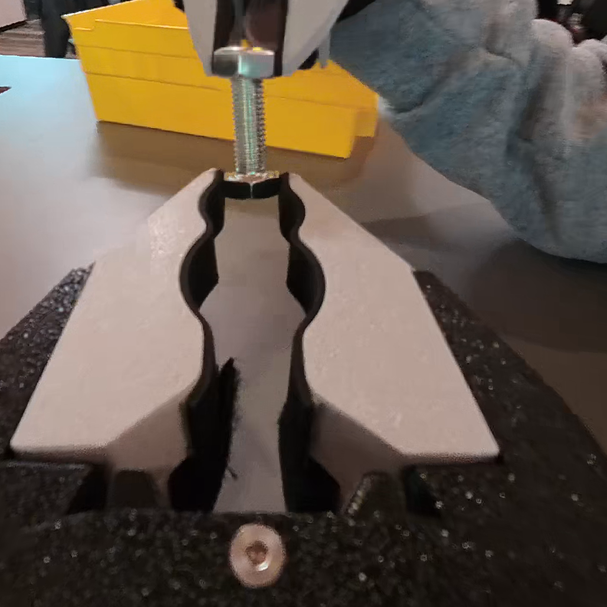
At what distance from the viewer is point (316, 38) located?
126 mm

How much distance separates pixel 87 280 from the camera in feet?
0.289

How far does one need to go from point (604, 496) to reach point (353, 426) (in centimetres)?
3.1

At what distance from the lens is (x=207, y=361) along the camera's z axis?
0.253 ft

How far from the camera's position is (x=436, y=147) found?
0.285 meters

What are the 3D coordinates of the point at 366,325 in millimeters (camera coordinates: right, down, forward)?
(10, 2, 86)

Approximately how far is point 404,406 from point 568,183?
25.8 centimetres

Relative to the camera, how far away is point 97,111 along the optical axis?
17.35 inches

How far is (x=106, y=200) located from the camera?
333 mm

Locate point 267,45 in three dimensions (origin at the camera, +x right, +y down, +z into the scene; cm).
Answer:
(-1.7, -12.3, 20.6)

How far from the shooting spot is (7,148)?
1.264 feet

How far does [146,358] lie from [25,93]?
1.916 ft

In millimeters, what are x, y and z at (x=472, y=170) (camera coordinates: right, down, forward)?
(100, -84, 290)

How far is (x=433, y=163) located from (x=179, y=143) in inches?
9.69

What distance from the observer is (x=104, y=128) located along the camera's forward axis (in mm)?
438

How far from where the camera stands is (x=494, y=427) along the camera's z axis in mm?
74
